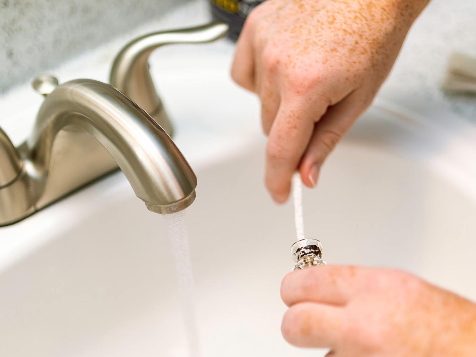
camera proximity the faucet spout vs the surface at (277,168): The faucet spout
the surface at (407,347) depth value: 46.8 centimeters
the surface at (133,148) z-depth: 51.6 centimeters
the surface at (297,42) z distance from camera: 58.0 centimeters
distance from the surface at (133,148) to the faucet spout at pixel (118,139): 1.3 centimeters
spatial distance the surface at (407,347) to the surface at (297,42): 21.3 centimeters
